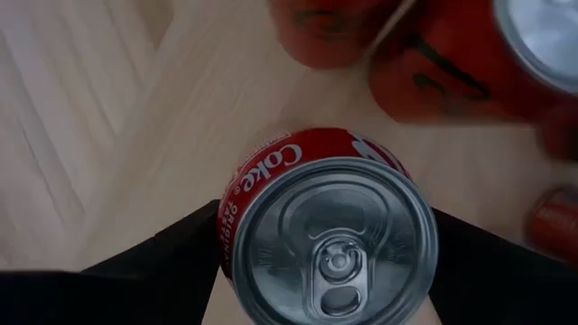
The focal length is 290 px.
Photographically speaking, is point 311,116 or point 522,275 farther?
point 311,116

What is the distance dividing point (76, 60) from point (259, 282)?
0.255 meters

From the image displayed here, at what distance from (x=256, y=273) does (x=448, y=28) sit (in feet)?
0.299

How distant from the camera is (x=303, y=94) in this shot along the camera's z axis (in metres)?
0.186

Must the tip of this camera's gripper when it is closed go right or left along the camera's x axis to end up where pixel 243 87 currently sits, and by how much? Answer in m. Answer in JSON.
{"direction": "left", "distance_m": 0.041}

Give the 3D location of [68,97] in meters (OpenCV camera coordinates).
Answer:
(-0.184, -0.056, 0.238)

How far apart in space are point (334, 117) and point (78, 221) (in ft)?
0.782

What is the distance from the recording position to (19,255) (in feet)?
0.859

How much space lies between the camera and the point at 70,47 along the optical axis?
232 millimetres

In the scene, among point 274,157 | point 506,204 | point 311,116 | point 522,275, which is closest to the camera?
point 522,275

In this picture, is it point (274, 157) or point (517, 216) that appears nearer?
point (274, 157)

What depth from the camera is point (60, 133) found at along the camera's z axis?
0.798 ft

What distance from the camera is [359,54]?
16.9 centimetres

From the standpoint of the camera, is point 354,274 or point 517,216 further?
point 517,216

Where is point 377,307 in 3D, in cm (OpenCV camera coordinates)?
(2.3, 3.8, 7.9)

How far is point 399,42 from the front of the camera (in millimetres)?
127

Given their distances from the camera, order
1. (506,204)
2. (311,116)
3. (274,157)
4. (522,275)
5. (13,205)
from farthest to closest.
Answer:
(13,205), (506,204), (311,116), (274,157), (522,275)

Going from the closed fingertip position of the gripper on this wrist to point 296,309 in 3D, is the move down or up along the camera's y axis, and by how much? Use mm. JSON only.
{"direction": "down", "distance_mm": 19}

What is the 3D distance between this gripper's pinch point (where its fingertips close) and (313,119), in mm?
92

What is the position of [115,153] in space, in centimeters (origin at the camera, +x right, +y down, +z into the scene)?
(-12.0, -0.8, 19.8)

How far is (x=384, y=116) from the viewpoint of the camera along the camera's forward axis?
18.5 cm

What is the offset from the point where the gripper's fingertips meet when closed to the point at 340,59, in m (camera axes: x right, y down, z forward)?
(0.017, -0.078, 0.053)

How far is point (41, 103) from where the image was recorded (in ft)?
0.789

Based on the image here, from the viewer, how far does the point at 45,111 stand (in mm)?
241

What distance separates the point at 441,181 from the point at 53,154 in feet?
1.057

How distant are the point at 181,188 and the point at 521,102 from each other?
18.5 centimetres

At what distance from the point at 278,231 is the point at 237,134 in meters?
0.126
